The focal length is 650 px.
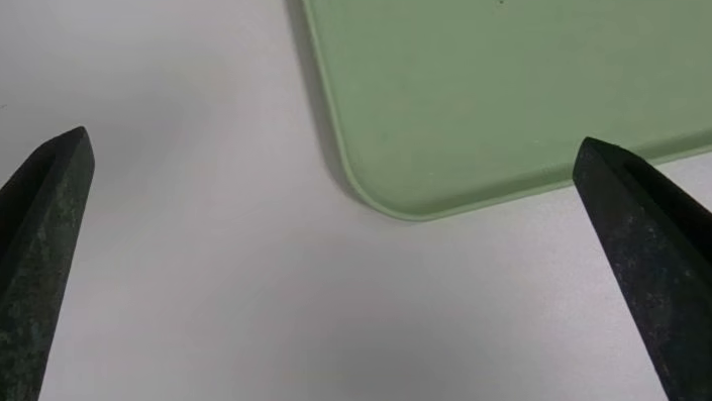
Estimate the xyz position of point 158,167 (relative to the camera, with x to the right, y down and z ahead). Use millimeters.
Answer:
(-91, -15, 290)

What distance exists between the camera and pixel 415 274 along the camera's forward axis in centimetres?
30.5

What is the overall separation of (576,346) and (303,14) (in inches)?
7.77

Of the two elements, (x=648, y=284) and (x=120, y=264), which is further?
(x=120, y=264)

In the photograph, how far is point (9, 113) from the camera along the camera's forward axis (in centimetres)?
28.1

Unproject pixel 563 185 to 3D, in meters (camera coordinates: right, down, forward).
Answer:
(0.092, -0.007, 0.305)

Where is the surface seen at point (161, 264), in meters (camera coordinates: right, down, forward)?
(-0.090, 0.029, 0.293)

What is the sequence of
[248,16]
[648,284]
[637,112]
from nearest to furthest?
1. [648,284]
2. [248,16]
3. [637,112]

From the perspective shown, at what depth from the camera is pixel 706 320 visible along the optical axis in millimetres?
89

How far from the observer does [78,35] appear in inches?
11.11

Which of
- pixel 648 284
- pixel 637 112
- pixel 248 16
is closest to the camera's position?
pixel 648 284

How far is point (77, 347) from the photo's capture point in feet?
0.954

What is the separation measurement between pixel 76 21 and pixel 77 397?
0.173 meters

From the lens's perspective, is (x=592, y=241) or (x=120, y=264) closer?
(x=120, y=264)

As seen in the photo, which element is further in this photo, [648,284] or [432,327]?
[432,327]

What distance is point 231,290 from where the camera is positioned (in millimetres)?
297

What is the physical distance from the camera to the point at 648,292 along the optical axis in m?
0.104

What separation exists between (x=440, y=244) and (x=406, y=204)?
2.5 cm

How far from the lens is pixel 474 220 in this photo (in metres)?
0.307

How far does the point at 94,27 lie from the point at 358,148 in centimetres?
13.2

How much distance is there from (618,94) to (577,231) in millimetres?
65

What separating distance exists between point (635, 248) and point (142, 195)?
0.758ft

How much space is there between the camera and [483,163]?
0.304 m
